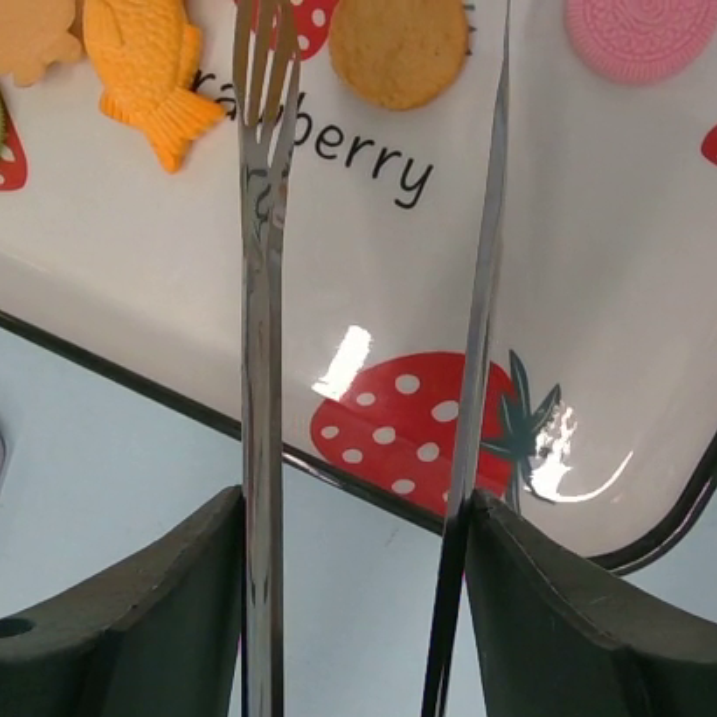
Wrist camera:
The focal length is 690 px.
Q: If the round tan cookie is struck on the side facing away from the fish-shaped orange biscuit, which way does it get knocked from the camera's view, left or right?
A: left
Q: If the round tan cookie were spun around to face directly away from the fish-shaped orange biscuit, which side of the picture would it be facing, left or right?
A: right
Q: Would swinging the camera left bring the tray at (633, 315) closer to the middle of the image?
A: no
